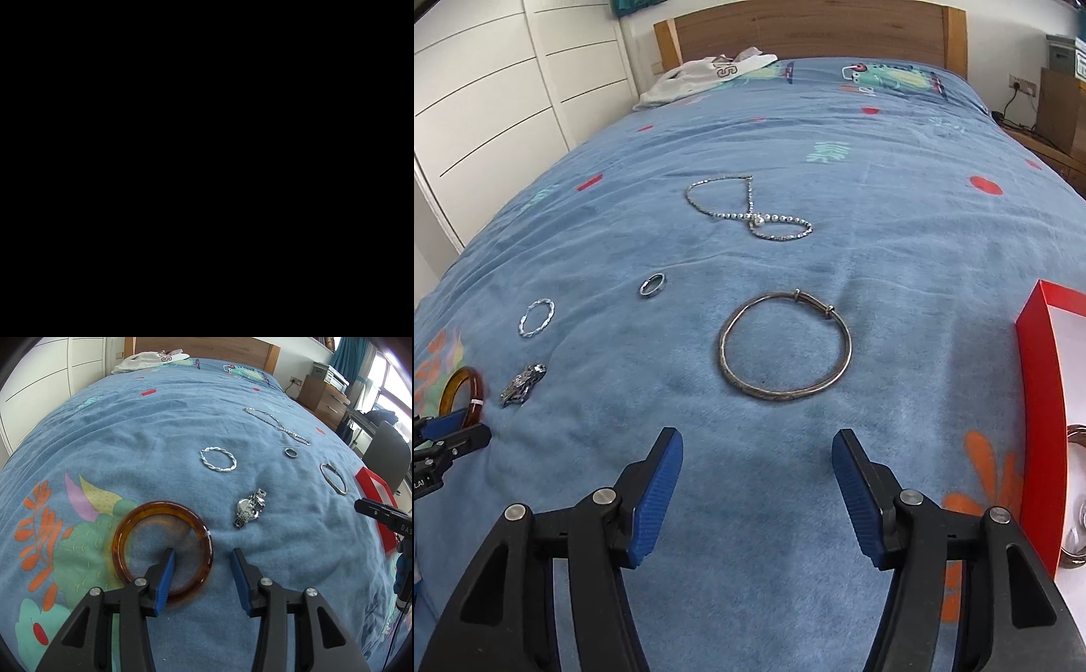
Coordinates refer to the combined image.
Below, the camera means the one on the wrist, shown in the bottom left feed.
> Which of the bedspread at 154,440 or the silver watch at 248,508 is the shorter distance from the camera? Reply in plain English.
Looking at the bedspread at 154,440 and the silver watch at 248,508, what sits nearer the lens is the silver watch.
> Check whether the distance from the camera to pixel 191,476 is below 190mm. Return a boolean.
true
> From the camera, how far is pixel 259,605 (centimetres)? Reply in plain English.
The distance from the camera to pixel 259,605 is 6.4cm.
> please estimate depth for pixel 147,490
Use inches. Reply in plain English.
In this image, the depth of pixel 147,490 is roughly 5.2in.
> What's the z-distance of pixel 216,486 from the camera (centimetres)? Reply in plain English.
Pixel 216,486 sits 14.7cm from the camera.
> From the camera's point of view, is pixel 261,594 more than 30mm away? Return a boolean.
true
